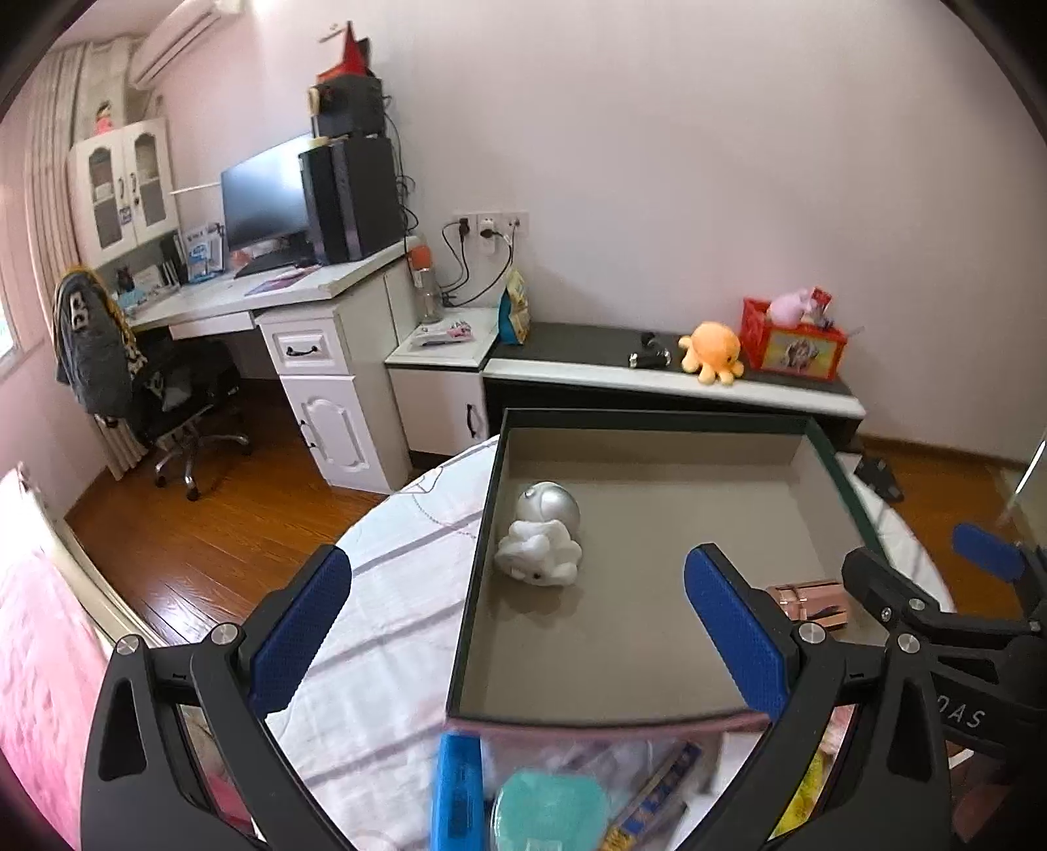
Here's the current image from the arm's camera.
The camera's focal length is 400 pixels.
| length estimate for the white figurine near (540, 554) | 0.066 meters |
| camera range to the white figurine near (540, 554) | 0.231 meters |
